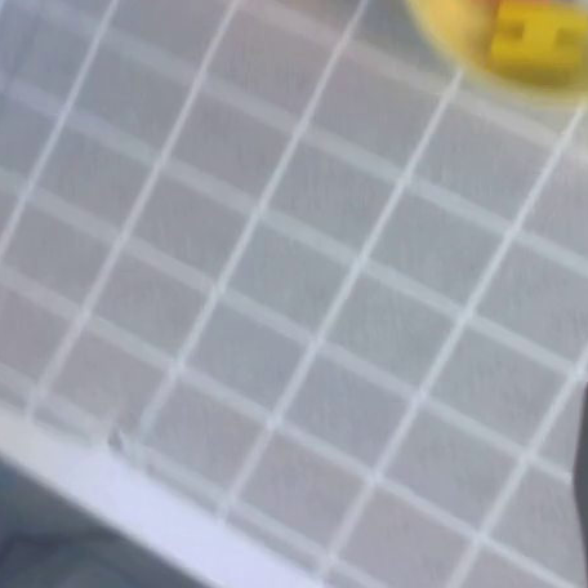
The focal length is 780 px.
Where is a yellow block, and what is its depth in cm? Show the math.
Location: (540, 36)
Endpoints: (494, 30), (585, 45)
Span in pixels = √((585 − 494)² + (45 − 30)²) = 92 px
Physical span ≈ 3.4 cm
Depth = focal length × physical span ÷ span in pixels = 780 × 3.4 ÷ 92 = 28.8 cm
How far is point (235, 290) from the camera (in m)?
0.33
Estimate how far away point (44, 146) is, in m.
0.34
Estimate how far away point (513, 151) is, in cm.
30.7
